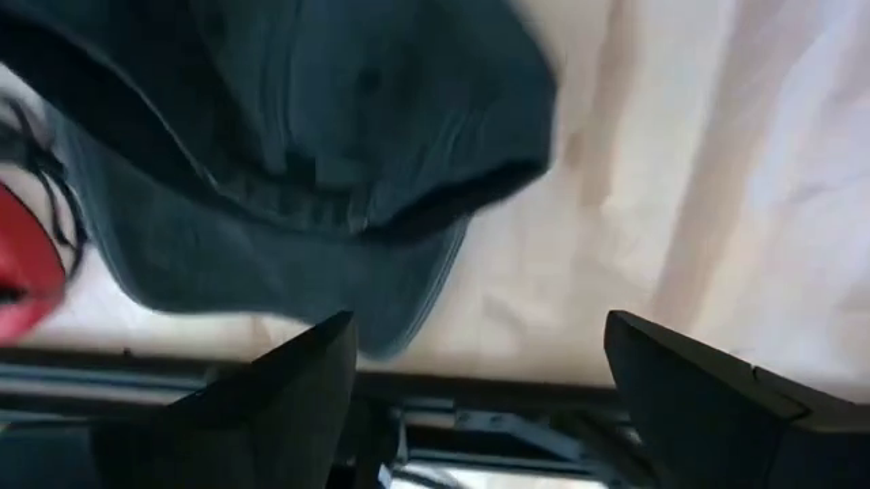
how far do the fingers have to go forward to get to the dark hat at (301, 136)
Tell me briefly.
12.3 cm along the approach axis.
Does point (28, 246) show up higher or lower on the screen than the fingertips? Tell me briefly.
In the 2D image, point (28, 246) appears higher than the fingertips.
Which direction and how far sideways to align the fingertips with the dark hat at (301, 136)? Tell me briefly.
Close to 7.7 cm left.
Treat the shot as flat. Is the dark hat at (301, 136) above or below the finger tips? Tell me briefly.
The dark hat at (301, 136) appears above the finger tips in the shot.
